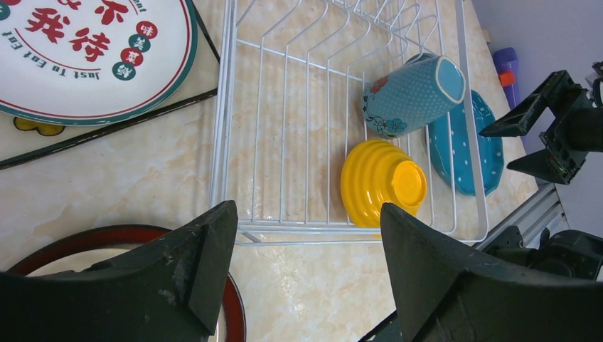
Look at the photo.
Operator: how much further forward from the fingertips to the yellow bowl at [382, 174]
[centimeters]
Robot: roughly 13.8 cm
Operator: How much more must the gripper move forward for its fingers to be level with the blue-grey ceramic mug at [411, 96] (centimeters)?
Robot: roughly 20.4 cm
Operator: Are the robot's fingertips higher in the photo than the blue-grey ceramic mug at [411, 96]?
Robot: no
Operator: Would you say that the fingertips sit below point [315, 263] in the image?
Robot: no
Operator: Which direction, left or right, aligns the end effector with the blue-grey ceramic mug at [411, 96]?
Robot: right
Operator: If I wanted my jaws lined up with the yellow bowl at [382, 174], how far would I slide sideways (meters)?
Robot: right 0.084 m
